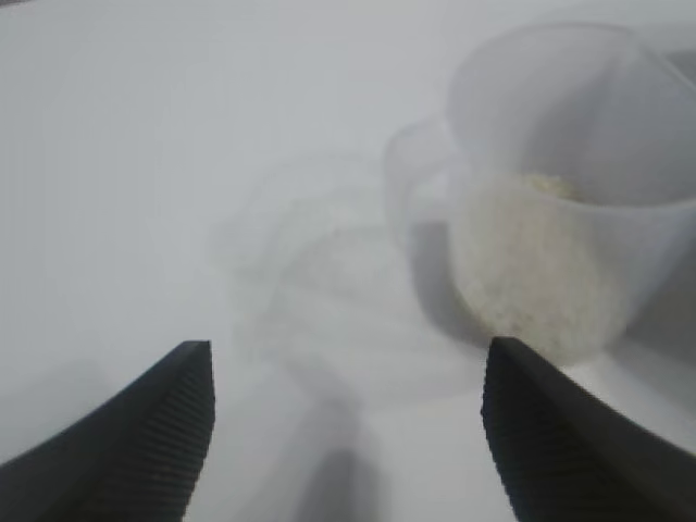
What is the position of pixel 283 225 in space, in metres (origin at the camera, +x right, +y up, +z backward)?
(-0.030, 0.009, -0.231)

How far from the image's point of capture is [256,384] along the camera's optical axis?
7.37 inches

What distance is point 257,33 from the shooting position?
32.5cm

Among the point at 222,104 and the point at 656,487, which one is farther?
the point at 222,104

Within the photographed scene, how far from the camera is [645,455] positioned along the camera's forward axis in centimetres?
7.6

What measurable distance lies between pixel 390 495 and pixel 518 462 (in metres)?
0.065

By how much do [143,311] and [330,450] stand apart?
8.8 cm

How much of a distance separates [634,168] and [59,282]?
0.230 meters

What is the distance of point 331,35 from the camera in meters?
0.319

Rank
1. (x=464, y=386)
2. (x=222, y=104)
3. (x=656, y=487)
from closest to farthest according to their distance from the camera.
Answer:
1. (x=656, y=487)
2. (x=464, y=386)
3. (x=222, y=104)

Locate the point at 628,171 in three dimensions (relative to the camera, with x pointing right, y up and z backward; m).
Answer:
(0.108, 0.030, -0.224)

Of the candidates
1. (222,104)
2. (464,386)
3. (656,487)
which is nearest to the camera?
(656,487)

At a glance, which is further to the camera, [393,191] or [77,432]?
[393,191]

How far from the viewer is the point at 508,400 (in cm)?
10.8

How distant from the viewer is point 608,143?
0.765ft

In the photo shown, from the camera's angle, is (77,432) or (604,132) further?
(604,132)

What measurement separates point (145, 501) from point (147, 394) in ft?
0.054

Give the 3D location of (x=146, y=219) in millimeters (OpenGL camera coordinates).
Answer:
(-88, 12, -238)

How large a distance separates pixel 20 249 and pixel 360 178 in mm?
143

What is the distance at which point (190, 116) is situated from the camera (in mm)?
280

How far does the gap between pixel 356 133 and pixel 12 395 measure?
171 millimetres

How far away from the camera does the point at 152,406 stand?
0.298 feet

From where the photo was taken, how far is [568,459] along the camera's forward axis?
0.274 ft
